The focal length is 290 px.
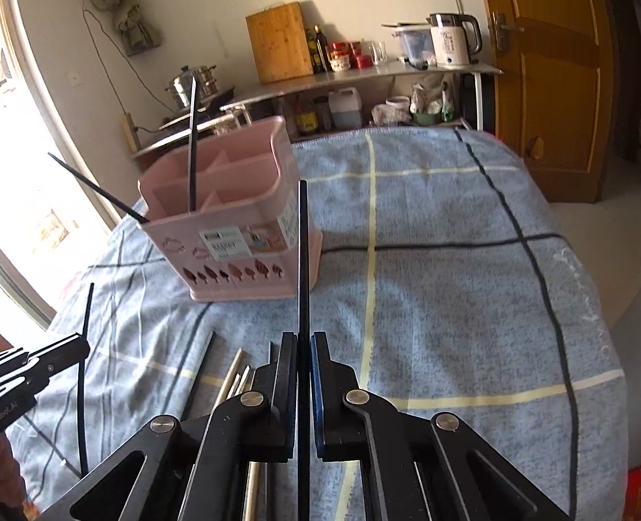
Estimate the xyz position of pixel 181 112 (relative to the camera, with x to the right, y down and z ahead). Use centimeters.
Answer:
(-67.7, -75.0, 118.2)

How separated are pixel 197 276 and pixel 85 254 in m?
2.940

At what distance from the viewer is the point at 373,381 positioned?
19.0 cm

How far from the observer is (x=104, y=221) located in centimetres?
124.1

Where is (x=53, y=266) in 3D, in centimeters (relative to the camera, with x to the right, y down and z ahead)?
(-317.9, 4.4, 233.8)

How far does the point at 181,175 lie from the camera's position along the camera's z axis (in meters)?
0.278

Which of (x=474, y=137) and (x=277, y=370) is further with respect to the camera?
(x=474, y=137)

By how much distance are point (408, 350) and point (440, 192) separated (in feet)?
0.695

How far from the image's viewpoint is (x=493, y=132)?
109.7 centimetres

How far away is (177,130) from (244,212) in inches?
53.22

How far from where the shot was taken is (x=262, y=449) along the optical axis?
0.062 metres

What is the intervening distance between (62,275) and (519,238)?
341.5cm

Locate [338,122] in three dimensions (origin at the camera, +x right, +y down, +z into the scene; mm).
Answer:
(102, -728, 1403)

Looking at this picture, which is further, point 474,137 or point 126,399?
point 474,137

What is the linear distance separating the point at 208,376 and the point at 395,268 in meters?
0.194

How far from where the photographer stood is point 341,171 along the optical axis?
418mm

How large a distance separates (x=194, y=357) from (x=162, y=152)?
1.593m

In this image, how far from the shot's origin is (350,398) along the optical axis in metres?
0.078

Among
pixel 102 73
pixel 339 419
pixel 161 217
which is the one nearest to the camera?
pixel 339 419

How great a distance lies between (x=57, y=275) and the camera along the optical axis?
2122 mm

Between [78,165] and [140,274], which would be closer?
[140,274]

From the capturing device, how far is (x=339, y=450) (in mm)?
65

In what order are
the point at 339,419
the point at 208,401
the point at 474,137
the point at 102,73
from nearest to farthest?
the point at 339,419
the point at 208,401
the point at 474,137
the point at 102,73
